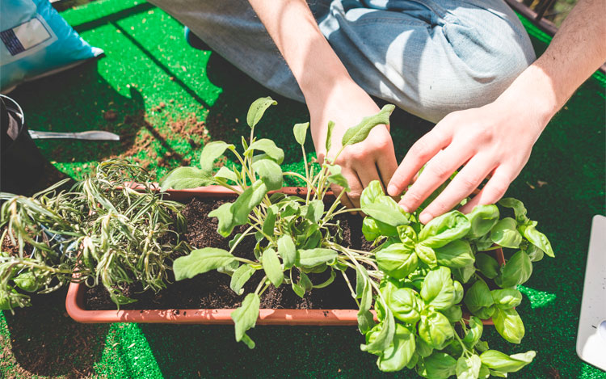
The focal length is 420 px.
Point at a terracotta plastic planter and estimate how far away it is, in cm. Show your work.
Location: (208, 315)
Endpoints: (65, 299), (502, 263)
Size in pixels = √((502 − 65)² + (299 − 263)²) = 438 px
Physical size ≈ 43.6 cm
Depth = focal length × physical size ÷ size in pixels = 420 × 43.6 ÷ 438 = 41.8 cm
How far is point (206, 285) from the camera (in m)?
0.447
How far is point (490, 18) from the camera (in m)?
0.521
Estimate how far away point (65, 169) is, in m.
0.610
